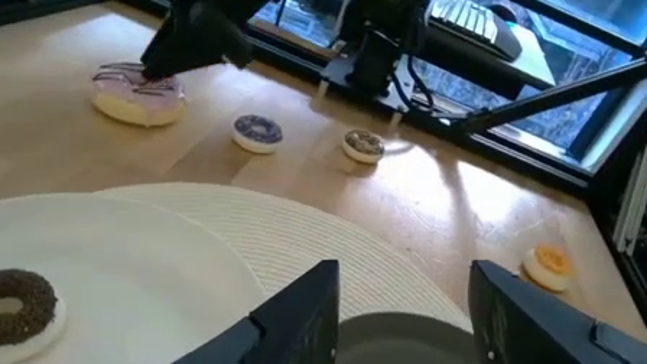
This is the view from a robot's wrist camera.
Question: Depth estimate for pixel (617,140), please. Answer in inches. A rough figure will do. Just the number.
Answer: 23

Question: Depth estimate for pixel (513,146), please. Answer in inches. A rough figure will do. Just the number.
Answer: 25

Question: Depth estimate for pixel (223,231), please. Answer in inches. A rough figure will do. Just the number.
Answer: 14

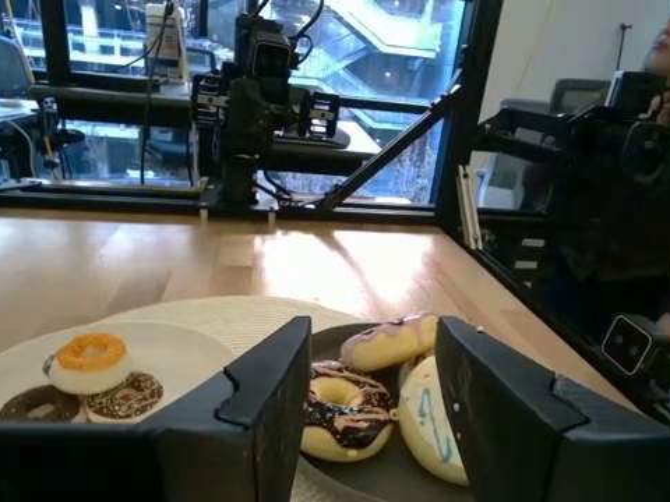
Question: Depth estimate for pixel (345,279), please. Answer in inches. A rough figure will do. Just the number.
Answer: 22

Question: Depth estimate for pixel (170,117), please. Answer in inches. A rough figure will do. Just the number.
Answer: 40

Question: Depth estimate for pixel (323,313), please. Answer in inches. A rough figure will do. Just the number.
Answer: 18

